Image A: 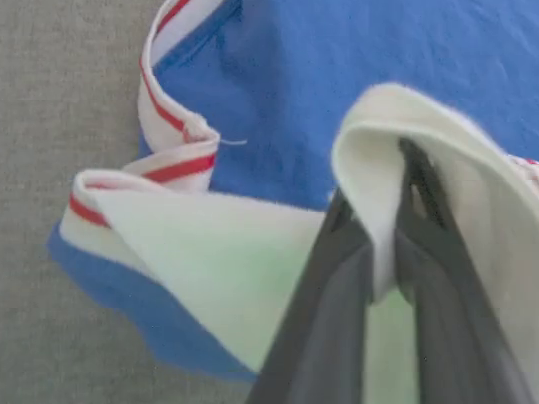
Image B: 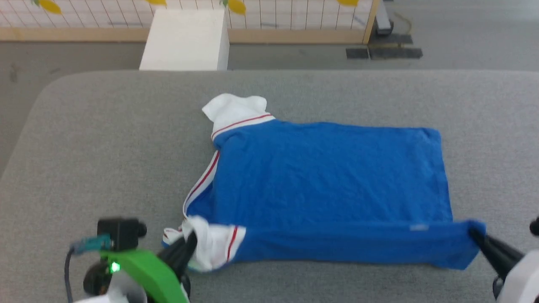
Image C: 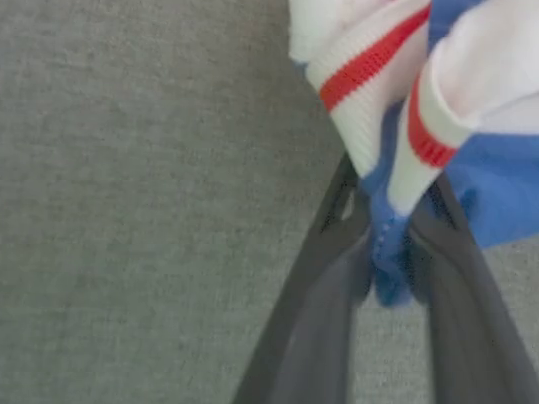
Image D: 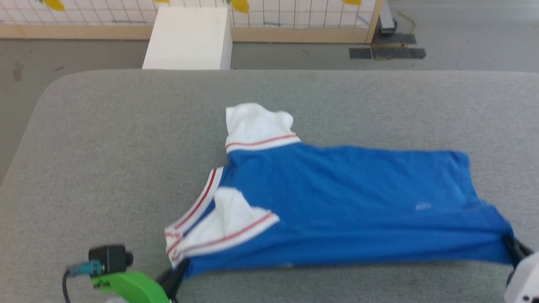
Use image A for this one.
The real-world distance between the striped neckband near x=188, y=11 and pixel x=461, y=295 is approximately 17.5 centimeters.
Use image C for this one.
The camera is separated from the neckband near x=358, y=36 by 8.4 centimeters.
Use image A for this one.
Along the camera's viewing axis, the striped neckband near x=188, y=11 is 20.2 centimeters out.
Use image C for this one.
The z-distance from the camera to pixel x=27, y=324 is 13.4 centimeters.
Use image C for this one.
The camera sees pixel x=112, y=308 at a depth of 13.8 centimeters.
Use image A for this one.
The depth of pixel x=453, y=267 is 6.9 centimeters.
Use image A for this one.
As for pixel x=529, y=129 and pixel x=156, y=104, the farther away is pixel x=529, y=129.
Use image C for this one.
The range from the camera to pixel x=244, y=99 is 14.3 centimeters.
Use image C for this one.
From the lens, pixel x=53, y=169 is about 13.3 centimeters away.
